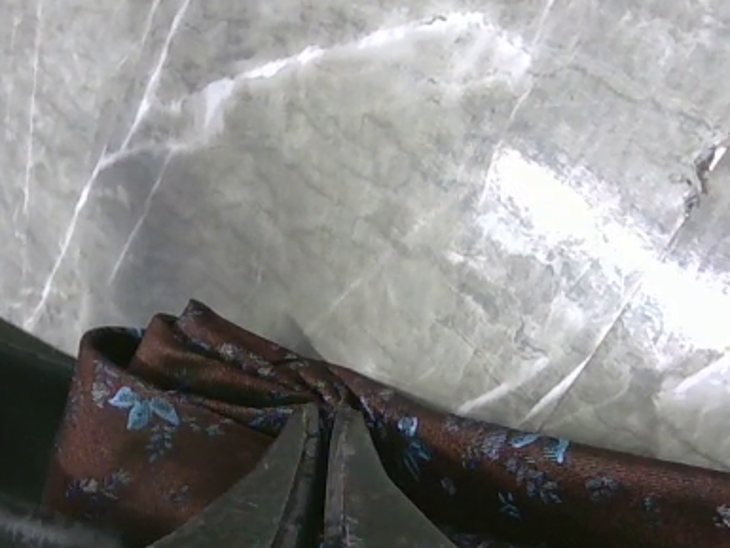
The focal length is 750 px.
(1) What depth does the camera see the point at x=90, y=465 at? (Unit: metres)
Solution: Looks like 0.151 m.
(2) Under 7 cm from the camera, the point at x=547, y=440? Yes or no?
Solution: no
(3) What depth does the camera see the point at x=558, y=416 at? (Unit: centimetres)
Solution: 12.3 cm, roughly.
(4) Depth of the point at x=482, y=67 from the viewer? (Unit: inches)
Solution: I'd say 5.1 in.
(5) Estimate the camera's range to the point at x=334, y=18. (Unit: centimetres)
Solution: Maybe 15.4 cm.
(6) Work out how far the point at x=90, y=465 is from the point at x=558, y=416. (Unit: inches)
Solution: Approximately 3.7 in.
